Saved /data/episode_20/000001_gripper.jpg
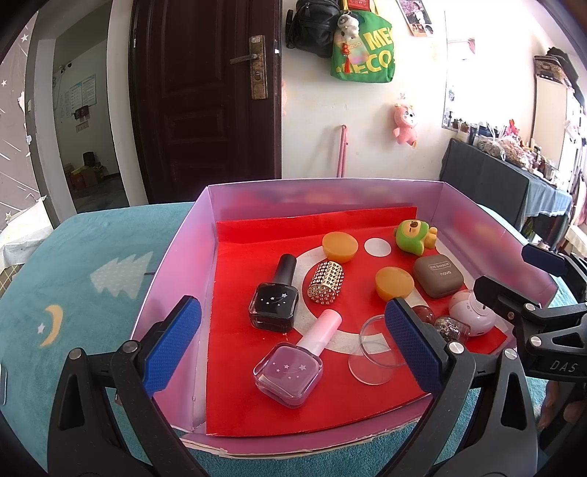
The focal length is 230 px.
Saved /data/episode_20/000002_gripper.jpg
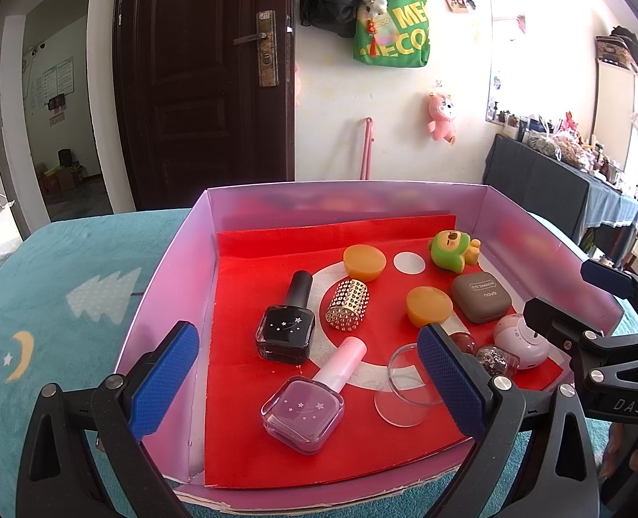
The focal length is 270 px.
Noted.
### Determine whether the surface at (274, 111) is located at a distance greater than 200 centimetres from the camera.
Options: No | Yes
No

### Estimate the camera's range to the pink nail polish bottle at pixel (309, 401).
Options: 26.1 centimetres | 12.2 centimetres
12.2 centimetres

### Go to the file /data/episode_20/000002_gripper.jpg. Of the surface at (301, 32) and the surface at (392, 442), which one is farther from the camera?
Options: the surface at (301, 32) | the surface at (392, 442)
the surface at (301, 32)

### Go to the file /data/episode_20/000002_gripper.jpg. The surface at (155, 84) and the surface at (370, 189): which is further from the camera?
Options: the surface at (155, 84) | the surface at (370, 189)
the surface at (155, 84)

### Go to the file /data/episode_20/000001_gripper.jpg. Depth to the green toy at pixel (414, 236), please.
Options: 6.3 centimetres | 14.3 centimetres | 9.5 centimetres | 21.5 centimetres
21.5 centimetres

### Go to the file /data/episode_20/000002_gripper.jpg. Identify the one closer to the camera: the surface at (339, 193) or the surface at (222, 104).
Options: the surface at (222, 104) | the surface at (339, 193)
the surface at (339, 193)

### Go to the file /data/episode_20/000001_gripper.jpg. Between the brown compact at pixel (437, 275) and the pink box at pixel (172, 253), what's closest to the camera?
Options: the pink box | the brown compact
the pink box

